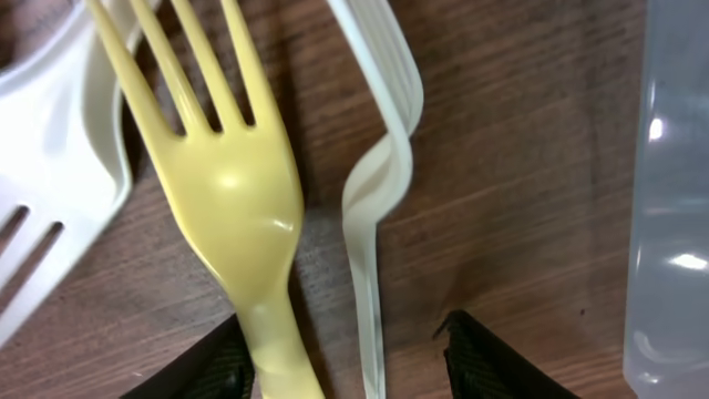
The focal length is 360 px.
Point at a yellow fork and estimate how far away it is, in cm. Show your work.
Position in the image: (227, 172)
Edges: (173, 211), (294, 162)
Apparent size = √((294 − 173)² + (211 − 162)²) = 131 px
Real size ≈ 2.6 cm
Distance = focal length × real size / apparent size = 360 × 2.6 / 131 = 7.1 cm
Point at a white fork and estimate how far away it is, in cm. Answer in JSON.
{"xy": [380, 175], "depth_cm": 7.1}
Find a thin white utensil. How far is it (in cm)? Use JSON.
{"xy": [64, 171], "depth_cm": 7.1}
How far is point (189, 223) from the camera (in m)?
0.071
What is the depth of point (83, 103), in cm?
6.3
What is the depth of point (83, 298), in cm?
9.0
